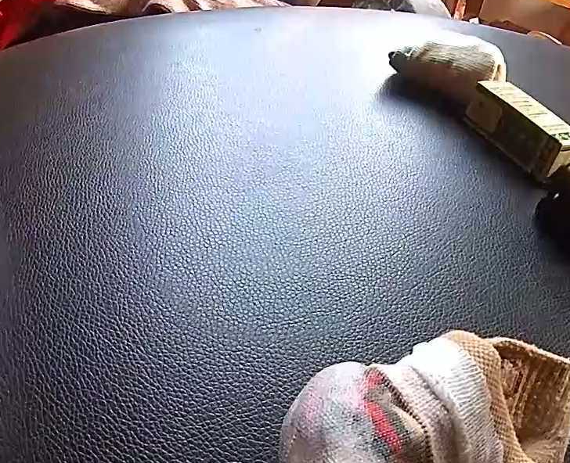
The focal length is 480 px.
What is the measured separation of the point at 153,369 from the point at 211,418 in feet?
0.086

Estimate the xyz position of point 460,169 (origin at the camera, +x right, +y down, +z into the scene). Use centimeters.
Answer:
(9.4, -3.8, 25.3)

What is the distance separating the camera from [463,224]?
8.54 inches

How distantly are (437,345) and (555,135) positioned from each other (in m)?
0.195

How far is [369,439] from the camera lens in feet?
0.301

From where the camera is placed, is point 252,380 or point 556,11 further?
point 556,11

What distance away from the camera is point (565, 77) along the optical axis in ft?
1.415

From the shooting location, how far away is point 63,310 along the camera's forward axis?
164mm

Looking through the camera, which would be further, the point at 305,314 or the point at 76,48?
the point at 76,48

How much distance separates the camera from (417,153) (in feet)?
0.846

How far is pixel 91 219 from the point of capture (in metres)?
0.200

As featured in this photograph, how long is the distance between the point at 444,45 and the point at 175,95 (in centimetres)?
17.8

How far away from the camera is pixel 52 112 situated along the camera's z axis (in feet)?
0.896

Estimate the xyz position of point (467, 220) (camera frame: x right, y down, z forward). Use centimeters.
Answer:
(8.5, -0.8, 21.9)

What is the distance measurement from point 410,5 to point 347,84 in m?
0.355

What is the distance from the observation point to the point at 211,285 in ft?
0.580

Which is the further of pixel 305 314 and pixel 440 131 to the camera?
pixel 440 131

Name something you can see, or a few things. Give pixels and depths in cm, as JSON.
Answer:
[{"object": "rolled knit sock", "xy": [376, 452], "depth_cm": 9.0}]
